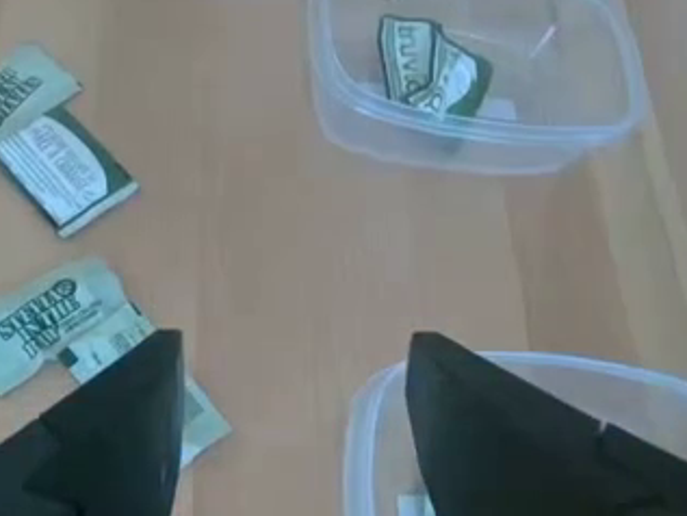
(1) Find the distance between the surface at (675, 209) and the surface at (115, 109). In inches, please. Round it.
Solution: The distance is about 11in.
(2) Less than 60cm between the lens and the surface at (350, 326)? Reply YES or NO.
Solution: YES
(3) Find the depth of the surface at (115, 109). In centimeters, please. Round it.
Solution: That's 30cm.
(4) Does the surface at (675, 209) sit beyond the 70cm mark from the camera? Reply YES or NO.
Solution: NO
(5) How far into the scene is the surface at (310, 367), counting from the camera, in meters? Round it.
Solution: The surface at (310, 367) sits about 0.28m away.
